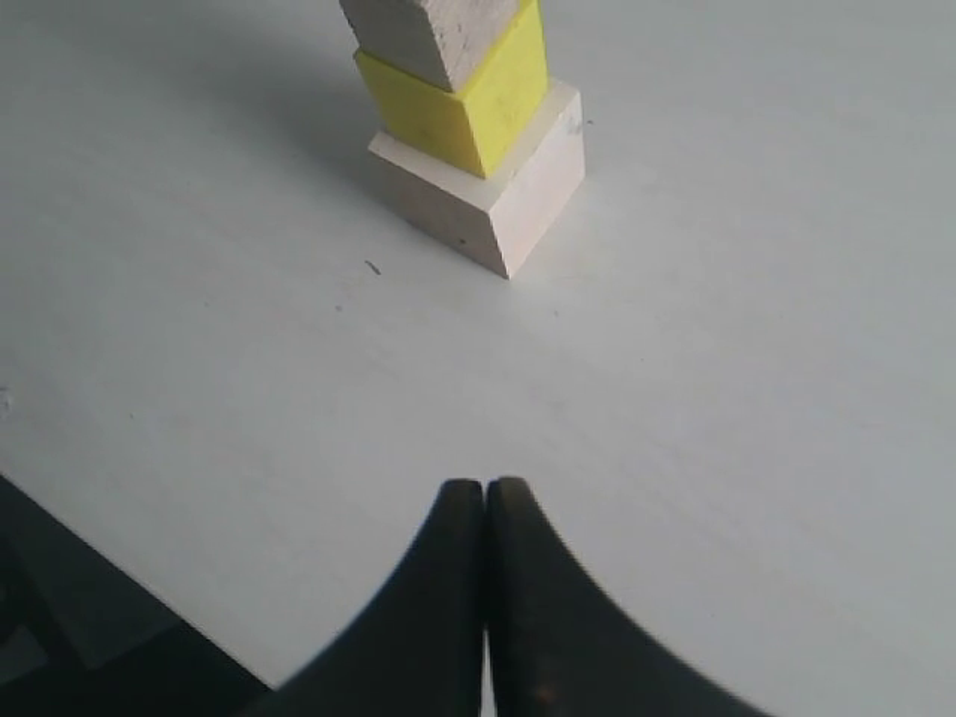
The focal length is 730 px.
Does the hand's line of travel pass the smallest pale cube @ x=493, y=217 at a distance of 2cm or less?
Yes.
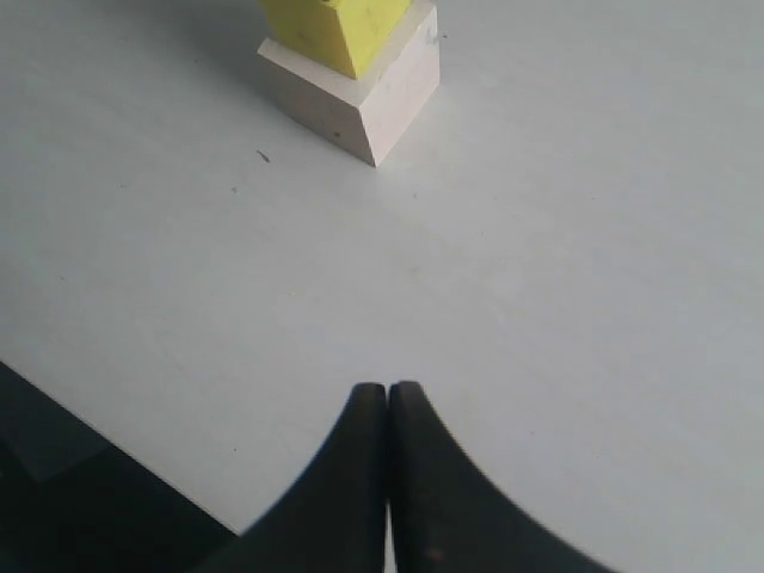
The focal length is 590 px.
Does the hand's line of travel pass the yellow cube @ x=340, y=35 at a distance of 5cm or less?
No.
